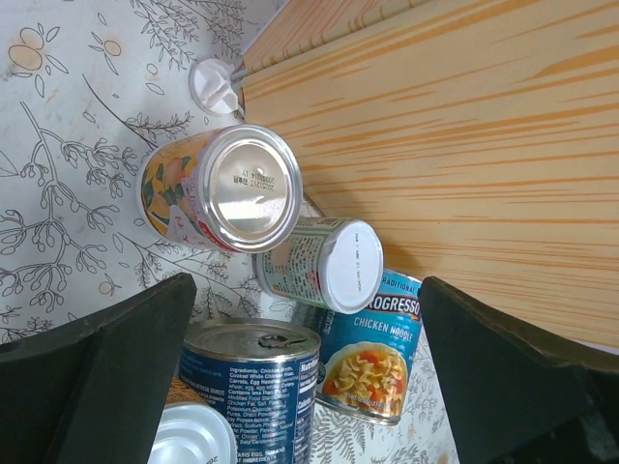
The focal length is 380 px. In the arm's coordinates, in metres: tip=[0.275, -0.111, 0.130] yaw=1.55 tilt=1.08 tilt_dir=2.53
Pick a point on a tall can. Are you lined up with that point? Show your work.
Tall can: pixel (327, 265)
Where the gripper would land if it went straight down: (164, 260)
Error right in the picture ≈ 0.073 m
Error up in the picture ≈ -0.002 m
Picture right, in the arm's axes = (cos(yaw), sin(yaw)) = (cos(1.55), sin(1.55)) = (0.021, 1.000)
Picture up, in the arm's axes = (-sin(yaw), cos(yaw)) = (-1.000, 0.021)
Move = error right * picture right + error up * picture up = 0.073 * (0.021, 1.000) + (-0.002) * (-1.000, 0.021) = (0.004, 0.073) m
Target = tip + move = (0.275, -0.111) + (0.004, 0.073) = (0.279, -0.038) m
Distance to move = sqrt(0.004^2 + 0.073^2) = 0.073 m
Lined up (within 0.02 m)? 0.073 >= 0.02, so no
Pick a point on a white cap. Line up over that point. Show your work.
White cap: pixel (211, 91)
Where the gripper would land if it went straight down: (164, 260)
Error right in the picture ≈ 0.026 m
Error up in the picture ≈ 0.107 m
Picture right, in the arm's axes = (cos(yaw), sin(yaw)) = (cos(1.55), sin(1.55)) = (0.021, 1.000)
Picture up, in the arm's axes = (-sin(yaw), cos(yaw)) = (-1.000, 0.021)
Move = error right * picture right + error up * picture up = 0.026 * (0.021, 1.000) + 0.107 * (-1.000, 0.021) = (-0.106, 0.028) m
Target = tip + move = (0.275, -0.111) + (-0.106, 0.028) = (0.169, -0.083) m
Distance to move = sqrt((-0.106)^2 + 0.028^2) = 0.110 m
Lined up before moving (within 0.02 m)? 0.110 >= 0.02, so no
